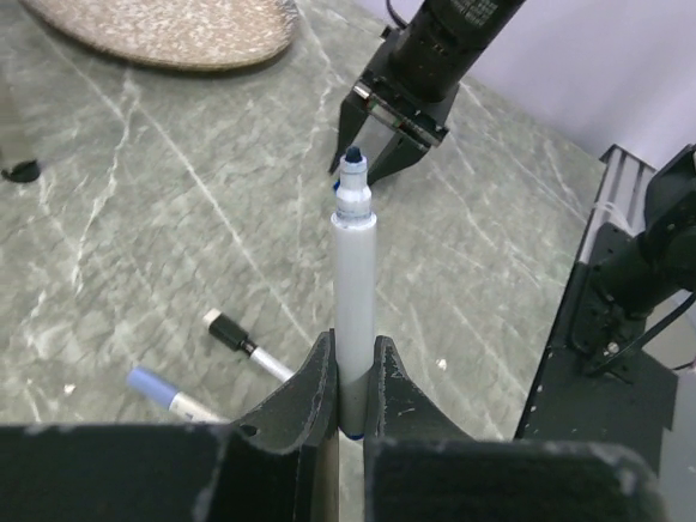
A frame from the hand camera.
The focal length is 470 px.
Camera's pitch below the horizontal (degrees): 50 degrees
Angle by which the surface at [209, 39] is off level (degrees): 1 degree
